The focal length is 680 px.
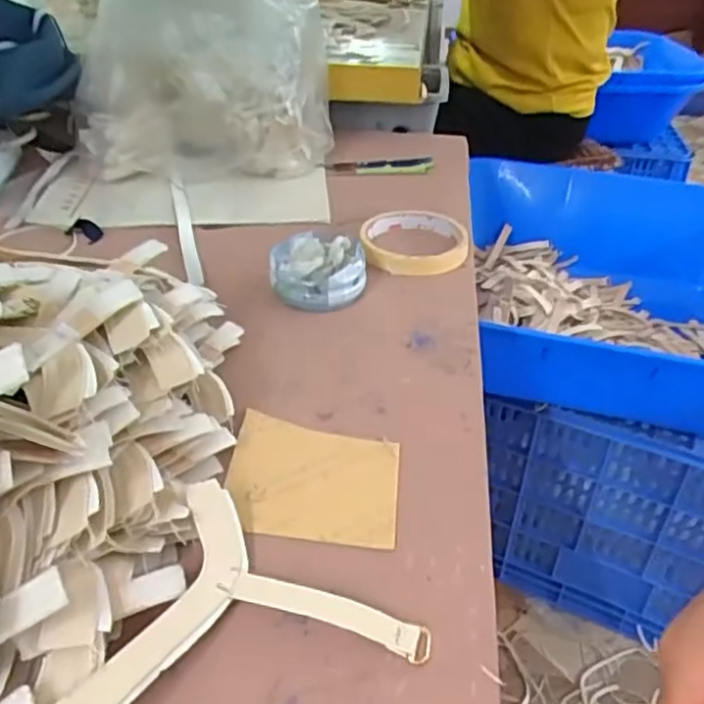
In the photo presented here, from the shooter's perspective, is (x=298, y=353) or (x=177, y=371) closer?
(x=177, y=371)

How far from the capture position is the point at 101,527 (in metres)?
0.27

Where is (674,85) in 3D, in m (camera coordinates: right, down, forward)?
(0.749, -0.619, 1.587)

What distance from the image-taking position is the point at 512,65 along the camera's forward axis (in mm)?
1133

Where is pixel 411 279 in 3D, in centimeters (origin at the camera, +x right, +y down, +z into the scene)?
(4.7, -5.7, 53.6)

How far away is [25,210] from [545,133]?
881 mm

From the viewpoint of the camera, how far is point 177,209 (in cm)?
61.8

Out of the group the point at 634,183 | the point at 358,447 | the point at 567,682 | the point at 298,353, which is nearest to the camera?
the point at 358,447

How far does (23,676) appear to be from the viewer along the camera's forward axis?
0.25 m

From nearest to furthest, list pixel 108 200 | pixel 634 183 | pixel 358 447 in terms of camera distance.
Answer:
pixel 358 447
pixel 108 200
pixel 634 183

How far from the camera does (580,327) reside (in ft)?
3.24

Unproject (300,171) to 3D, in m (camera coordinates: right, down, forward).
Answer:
(-0.051, -0.181, 0.682)

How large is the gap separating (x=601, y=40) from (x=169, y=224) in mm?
833

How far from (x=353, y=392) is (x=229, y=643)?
175 millimetres

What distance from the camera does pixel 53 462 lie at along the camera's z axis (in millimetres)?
266

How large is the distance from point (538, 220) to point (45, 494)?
41.26 inches

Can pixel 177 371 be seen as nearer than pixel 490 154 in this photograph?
Yes

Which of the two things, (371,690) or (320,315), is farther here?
(320,315)

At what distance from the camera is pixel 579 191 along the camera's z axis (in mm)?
1154

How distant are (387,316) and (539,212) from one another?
0.77 metres

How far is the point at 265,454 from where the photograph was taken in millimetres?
377

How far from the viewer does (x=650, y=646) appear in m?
1.04

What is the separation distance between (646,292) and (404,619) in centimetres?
96.1
